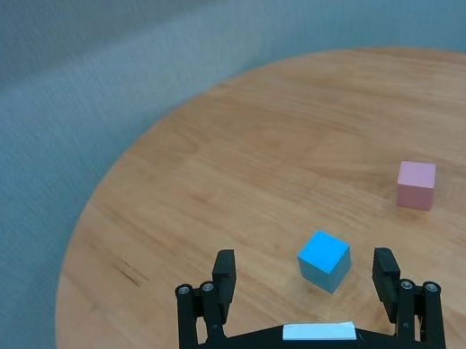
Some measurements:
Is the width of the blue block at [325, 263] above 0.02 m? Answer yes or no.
yes
